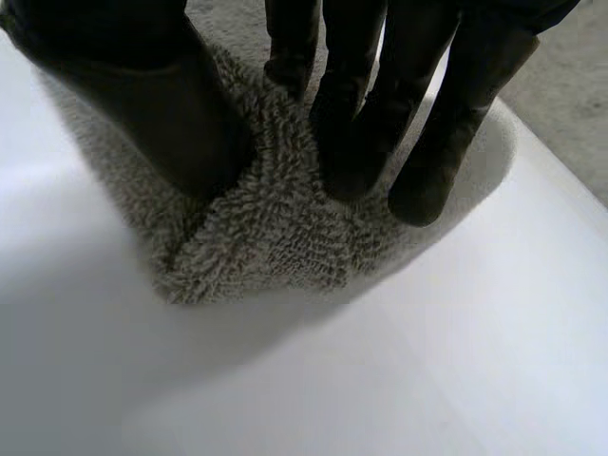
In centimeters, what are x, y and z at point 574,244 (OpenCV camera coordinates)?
(31.3, 2.3, 42.4)

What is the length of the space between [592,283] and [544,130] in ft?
0.876

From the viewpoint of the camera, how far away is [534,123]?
565mm

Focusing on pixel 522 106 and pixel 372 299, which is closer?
pixel 372 299

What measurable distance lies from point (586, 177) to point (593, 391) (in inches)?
14.03

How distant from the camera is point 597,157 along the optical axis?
52.6 cm

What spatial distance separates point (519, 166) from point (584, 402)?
0.916 feet

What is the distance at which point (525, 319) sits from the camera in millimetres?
320

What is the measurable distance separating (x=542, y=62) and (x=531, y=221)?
0.945 ft

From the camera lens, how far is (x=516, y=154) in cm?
48.9

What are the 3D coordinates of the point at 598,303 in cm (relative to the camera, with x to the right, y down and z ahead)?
(30.7, 8.1, 38.1)

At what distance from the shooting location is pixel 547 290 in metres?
0.355

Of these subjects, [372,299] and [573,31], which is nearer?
[372,299]

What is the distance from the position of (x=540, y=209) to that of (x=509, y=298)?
0.164 metres

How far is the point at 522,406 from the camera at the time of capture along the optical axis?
0.885 feet

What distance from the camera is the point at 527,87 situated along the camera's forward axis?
0.561 metres

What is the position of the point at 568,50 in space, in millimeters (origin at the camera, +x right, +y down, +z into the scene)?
(375, -244, 519)

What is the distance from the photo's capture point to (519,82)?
566mm

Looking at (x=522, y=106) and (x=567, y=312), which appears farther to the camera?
(x=522, y=106)

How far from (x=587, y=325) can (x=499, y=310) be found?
0.380 feet

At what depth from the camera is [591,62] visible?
0.506m
